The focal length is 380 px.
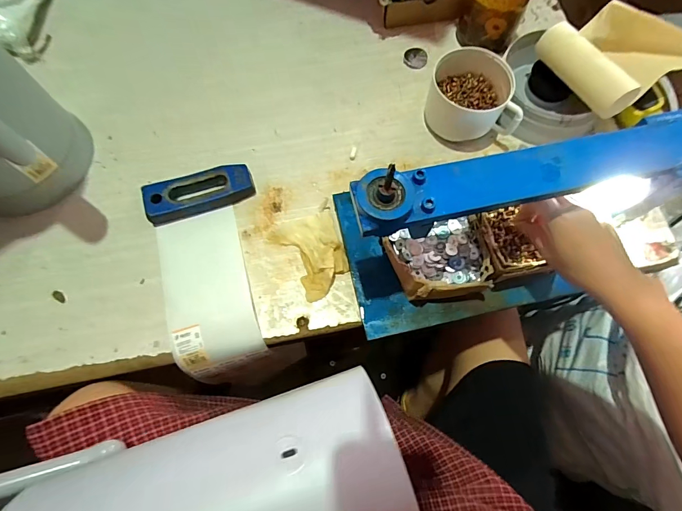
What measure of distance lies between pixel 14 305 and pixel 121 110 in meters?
0.312

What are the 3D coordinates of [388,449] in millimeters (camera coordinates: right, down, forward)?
(34, 136, 266)

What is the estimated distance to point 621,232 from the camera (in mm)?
526

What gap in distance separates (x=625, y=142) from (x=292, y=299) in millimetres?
395

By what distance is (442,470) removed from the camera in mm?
508

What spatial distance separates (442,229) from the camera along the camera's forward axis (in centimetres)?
48.1

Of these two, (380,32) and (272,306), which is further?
(380,32)

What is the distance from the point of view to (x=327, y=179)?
0.552m

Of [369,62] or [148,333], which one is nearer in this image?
[148,333]

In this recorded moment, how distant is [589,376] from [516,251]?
0.290 meters

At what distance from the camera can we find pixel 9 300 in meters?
0.502

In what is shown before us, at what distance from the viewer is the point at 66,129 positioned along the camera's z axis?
1.717 ft

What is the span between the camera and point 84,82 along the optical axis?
1.988 feet

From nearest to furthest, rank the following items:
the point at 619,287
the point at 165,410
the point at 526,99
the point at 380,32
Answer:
the point at 619,287, the point at 165,410, the point at 526,99, the point at 380,32

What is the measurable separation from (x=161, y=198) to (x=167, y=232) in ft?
0.147

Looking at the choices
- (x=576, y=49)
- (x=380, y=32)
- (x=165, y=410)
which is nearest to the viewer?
(x=165, y=410)

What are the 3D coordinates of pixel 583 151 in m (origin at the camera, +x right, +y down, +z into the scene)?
(0.226, -0.097, 0.351)

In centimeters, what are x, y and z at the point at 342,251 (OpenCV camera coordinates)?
(0.3, -0.6, 50.3)

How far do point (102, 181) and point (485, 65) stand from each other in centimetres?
58.1

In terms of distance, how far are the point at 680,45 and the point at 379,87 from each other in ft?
1.329

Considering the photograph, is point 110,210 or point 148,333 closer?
point 148,333

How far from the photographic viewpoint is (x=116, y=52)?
0.617 meters

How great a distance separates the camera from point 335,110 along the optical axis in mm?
591
